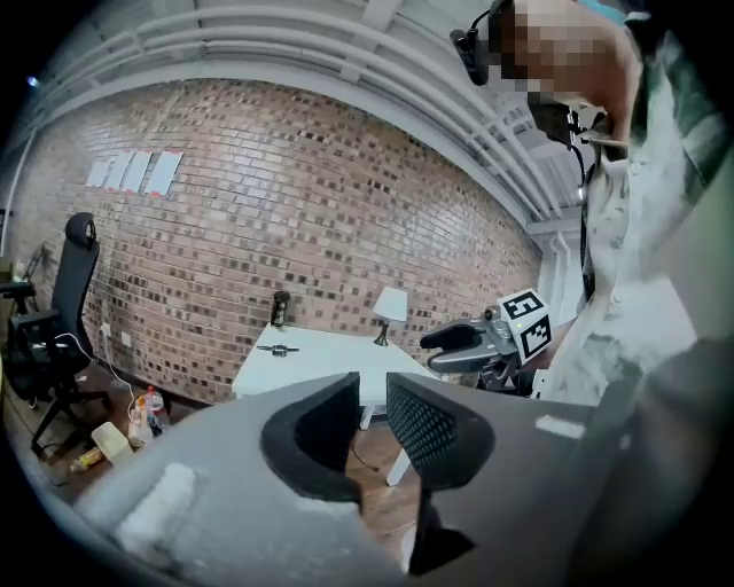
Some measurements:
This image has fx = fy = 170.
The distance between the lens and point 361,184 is 39.7 in.
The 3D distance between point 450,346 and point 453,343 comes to 0.3 in.
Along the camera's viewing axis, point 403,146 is 42.5 in out.
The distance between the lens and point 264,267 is 34.2 in.
